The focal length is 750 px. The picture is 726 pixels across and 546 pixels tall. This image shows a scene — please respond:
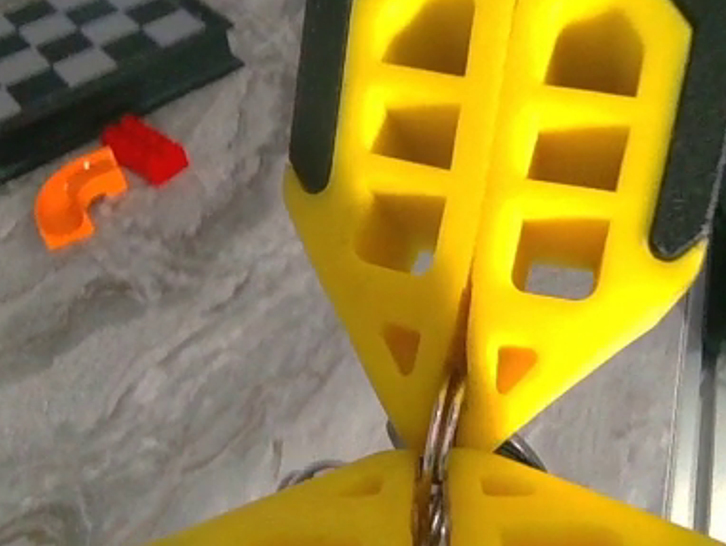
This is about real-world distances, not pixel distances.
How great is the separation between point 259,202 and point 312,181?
1.468 ft

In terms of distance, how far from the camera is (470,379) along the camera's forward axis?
90 mm

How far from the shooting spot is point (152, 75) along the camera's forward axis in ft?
1.98

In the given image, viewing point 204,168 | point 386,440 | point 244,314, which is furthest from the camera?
point 204,168

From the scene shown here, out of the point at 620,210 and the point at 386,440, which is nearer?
the point at 620,210

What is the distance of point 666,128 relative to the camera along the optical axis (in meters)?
0.08

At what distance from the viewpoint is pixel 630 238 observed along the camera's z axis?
3.23 inches

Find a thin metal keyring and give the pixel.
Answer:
(443, 446)

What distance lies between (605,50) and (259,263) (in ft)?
1.39

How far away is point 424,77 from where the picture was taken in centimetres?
8.7

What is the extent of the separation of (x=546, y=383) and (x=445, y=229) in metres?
0.02

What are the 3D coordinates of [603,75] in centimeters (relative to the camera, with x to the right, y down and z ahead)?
(3.0, -2.5, 9.0)

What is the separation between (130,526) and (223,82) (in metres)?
0.38

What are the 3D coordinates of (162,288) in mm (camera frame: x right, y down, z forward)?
(-128, 9, 492)

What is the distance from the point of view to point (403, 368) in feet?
0.31

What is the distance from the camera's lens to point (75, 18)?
2.139 ft

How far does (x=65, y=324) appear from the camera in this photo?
48.0 cm
